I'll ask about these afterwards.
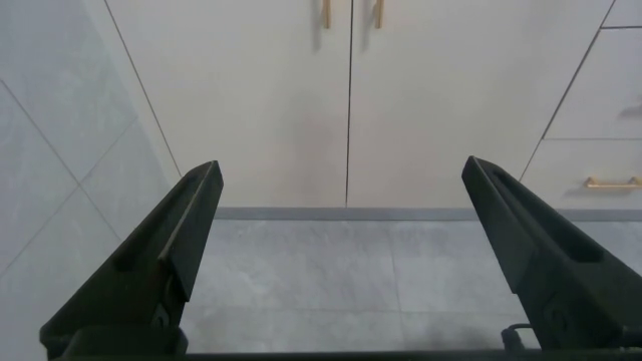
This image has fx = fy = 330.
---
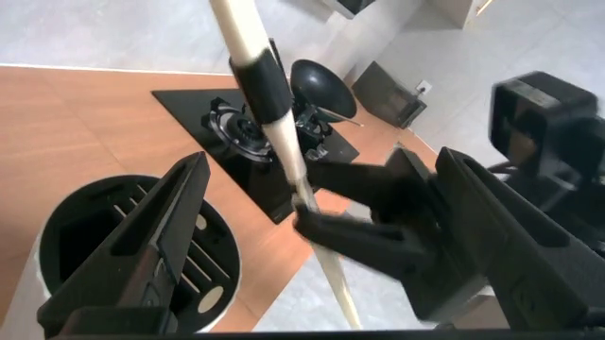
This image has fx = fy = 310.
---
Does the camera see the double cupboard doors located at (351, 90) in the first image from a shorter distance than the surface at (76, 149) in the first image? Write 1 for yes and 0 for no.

0

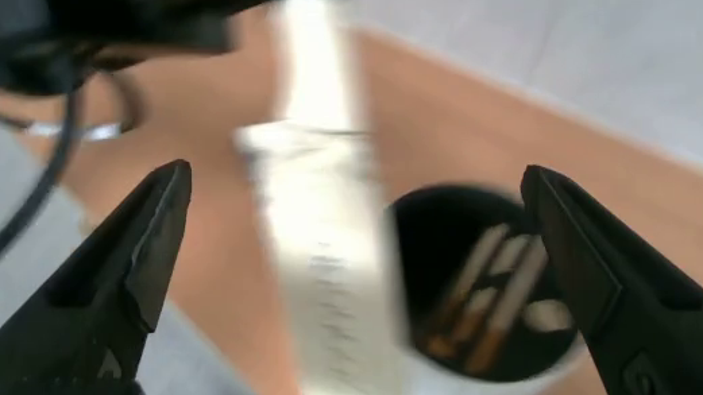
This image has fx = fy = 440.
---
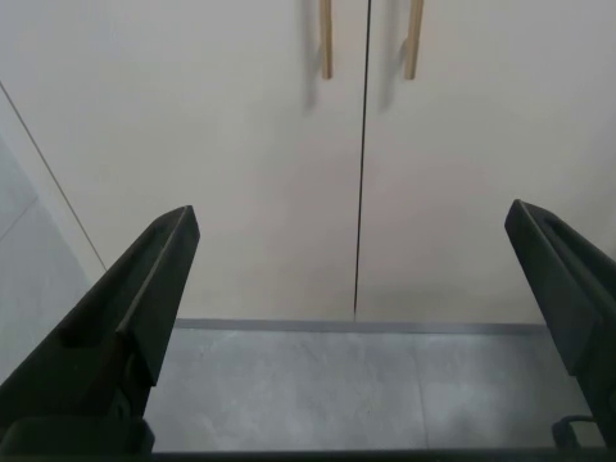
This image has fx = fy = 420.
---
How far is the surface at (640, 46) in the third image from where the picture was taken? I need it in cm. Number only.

55.5

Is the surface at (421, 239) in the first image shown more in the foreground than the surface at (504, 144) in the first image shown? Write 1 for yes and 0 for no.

0

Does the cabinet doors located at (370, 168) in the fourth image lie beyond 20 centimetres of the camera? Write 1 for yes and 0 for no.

1

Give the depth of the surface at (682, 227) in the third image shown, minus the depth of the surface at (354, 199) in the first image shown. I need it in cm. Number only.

-29.6

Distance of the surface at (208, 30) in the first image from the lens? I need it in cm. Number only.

57.1

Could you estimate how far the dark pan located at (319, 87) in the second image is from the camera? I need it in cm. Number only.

114.6

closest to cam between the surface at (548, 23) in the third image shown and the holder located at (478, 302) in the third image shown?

holder located at (478, 302) in the third image shown

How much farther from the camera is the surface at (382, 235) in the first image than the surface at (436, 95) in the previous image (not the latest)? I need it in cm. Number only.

20.5

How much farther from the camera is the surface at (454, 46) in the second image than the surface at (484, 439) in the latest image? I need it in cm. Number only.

103.3

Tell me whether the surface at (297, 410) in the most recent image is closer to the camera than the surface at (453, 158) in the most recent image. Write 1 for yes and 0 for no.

0

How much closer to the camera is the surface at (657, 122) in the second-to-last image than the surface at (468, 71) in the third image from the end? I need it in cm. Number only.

114.5

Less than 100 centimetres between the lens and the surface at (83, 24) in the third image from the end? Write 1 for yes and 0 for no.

1

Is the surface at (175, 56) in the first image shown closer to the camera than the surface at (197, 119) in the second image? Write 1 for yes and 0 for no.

1

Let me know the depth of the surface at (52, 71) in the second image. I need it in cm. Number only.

54.2

